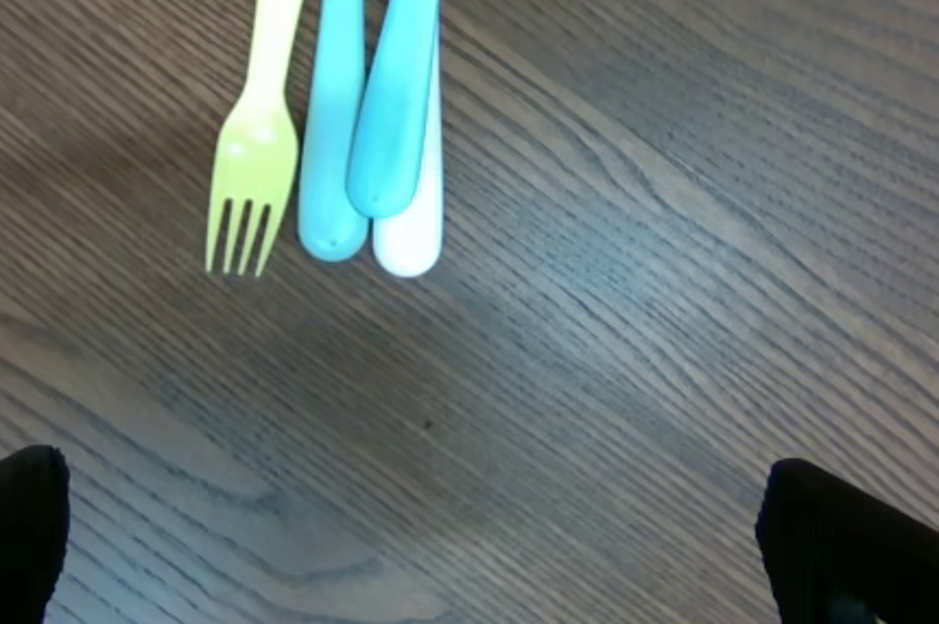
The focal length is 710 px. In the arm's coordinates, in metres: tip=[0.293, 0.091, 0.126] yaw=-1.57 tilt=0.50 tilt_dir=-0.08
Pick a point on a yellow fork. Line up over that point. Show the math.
Yellow fork: at (254, 158)
Going straight down, the gripper lands at: (398, 356)
Gap right in the picture ≈ -0.046 m
Gap up in the picture ≈ 0.063 m
Picture right, in the arm's axes = (cos(yaw), sin(yaw)) = (cos(-1.57), sin(-1.57)) = (0.001, -1.000)
Picture up, in the arm's axes = (-sin(yaw), cos(yaw)) = (1.000, 0.001)
Move = gap right · picture right + gap up · picture up = -0.046 · (0.001, -1.000) + 0.063 · (1.000, 0.001) = (0.063, 0.046) m
New position = tip + move = (0.293, 0.091) + (0.063, 0.046) = (0.356, 0.137) m
Distance to move = √(0.063² + 0.046²) = 0.078 m
Lined up before moving (within 0.02 m)? 0.078 ≥ 0.02, so no
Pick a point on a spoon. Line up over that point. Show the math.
Spoon: at (409, 232)
Going straight down, the gripper lands at: (398, 356)
Gap right in the picture ≈ 0.003 m
Gap up in the picture ≈ 0.040 m
Picture right, in the arm's axes = (cos(yaw), sin(yaw)) = (cos(-1.57), sin(-1.57)) = (0.001, -1.000)
Picture up, in the arm's axes = (-sin(yaw), cos(yaw)) = (1.000, 0.001)
Move = gap right · picture right + gap up · picture up = 0.003 · (0.001, -1.000) + 0.040 · (1.000, 0.001) = (0.040, -0.003) m
New position = tip + move = (0.293, 0.091) + (0.040, -0.003) = (0.333, 0.088) m
Distance to move = √(0.040² + (-0.003)²) = 0.040 m
Lined up before moving (within 0.02 m)? 0.040 ≥ 0.02, so no
